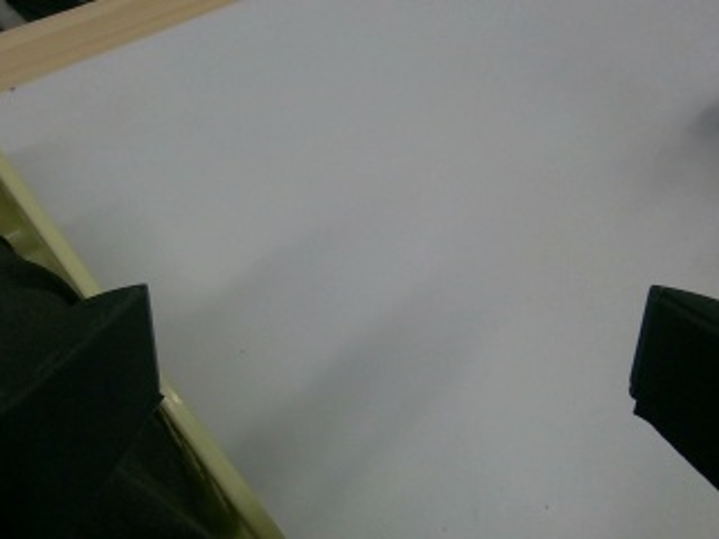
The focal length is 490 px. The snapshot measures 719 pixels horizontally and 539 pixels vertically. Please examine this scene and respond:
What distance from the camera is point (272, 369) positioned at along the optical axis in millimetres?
247

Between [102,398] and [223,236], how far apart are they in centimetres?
22.2

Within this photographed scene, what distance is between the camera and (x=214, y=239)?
11.13 inches

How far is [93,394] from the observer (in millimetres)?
67

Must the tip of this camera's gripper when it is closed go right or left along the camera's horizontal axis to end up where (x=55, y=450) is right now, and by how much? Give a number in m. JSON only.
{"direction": "left", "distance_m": 0.047}

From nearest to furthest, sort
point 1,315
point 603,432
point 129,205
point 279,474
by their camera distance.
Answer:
point 1,315 → point 279,474 → point 603,432 → point 129,205

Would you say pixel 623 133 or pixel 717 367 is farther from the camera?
pixel 623 133

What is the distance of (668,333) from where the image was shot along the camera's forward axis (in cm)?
8.0

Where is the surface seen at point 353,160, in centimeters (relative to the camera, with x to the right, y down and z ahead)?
(-0.4, -7.3, 32.6)

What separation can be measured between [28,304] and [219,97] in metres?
0.244

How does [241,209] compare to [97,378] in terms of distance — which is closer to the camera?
[97,378]

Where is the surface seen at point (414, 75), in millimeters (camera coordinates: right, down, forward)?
(43, -152, 380)

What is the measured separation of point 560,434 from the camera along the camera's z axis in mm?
246

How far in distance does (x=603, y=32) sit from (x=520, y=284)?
296 millimetres

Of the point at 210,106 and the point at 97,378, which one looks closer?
the point at 97,378

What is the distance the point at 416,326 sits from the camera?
26.8cm

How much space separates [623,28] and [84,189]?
1.548ft

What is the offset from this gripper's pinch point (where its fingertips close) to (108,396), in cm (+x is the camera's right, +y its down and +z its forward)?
(-4.5, 1.2, -4.2)

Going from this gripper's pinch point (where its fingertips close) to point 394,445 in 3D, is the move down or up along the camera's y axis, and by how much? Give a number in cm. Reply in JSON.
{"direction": "down", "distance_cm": 7.8}

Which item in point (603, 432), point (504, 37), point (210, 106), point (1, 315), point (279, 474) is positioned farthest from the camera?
point (504, 37)

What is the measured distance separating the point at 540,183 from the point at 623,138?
9.2cm

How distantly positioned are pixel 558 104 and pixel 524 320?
19.9 cm

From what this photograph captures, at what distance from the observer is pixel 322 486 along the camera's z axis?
0.725ft

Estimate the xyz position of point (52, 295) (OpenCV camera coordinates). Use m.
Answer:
(-0.099, 0.008, 0.154)

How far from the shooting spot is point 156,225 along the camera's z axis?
0.928ft

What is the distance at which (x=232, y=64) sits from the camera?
36.2 cm

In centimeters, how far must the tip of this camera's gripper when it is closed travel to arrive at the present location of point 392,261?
17.7
